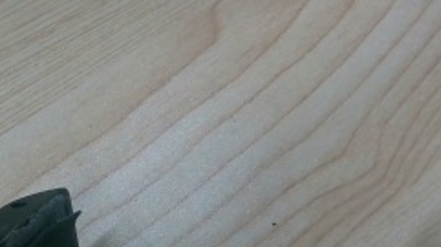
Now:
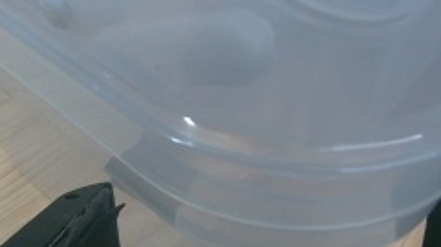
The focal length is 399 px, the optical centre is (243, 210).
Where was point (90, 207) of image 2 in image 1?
on the gripper
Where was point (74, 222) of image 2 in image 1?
on the gripper
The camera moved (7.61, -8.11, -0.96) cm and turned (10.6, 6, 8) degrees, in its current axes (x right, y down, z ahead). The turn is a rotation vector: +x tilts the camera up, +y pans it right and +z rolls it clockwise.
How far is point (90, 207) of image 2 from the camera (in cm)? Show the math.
In image 1: it moves with the camera, so can't triangulate
Depth ≈ 8.7 cm
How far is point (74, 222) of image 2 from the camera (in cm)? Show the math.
In image 1: it moves with the camera, so can't triangulate
Depth ≈ 8.1 cm
